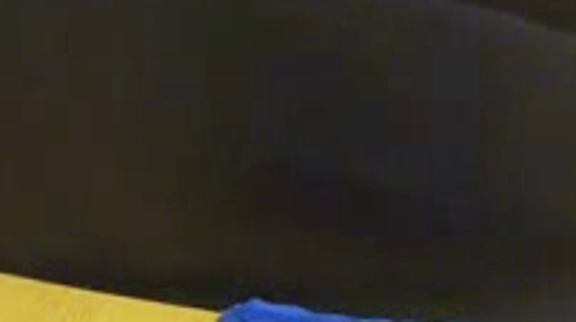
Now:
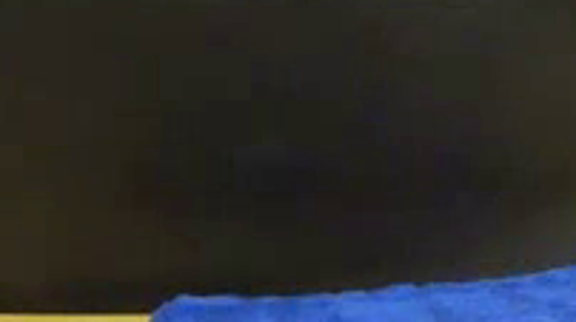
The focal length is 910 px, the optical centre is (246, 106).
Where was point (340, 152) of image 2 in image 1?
[431, 186]
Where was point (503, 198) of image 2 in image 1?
[563, 257]
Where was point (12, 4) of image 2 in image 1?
out of view
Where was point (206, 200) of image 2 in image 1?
[292, 210]
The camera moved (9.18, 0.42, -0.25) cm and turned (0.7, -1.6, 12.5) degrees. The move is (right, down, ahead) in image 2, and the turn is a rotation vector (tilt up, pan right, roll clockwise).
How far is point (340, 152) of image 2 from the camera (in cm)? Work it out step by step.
Match in image 1: (431, 186)
Lens distortion: too large to triangulate
Depth by eye ≈ 61.5 cm
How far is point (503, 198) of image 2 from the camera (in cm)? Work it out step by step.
Match in image 1: (563, 257)
Lens distortion: too large to triangulate
Depth by eye ≈ 63.8 cm
